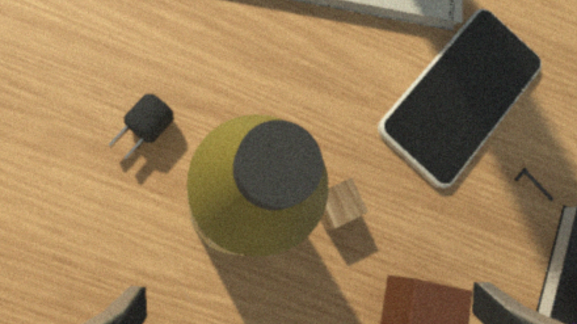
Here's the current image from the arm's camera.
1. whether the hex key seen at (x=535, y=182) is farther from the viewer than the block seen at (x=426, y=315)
yes
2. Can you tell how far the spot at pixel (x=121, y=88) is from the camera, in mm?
approx. 312 mm
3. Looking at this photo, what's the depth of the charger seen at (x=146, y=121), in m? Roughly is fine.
approx. 0.29 m
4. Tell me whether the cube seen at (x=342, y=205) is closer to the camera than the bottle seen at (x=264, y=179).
no
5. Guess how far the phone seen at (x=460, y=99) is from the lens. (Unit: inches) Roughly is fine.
approx. 14 in
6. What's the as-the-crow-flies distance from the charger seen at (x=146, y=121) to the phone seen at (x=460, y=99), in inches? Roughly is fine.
approx. 9 in
